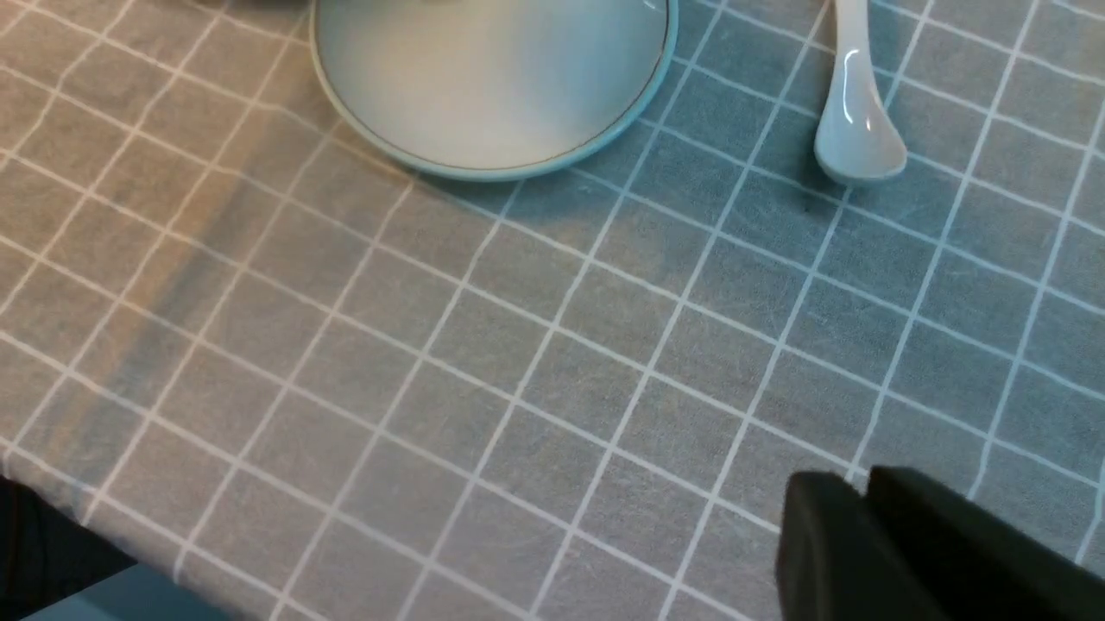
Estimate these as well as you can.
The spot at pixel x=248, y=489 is 0 millimeters above the tabletop.
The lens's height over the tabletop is 347 millimeters.
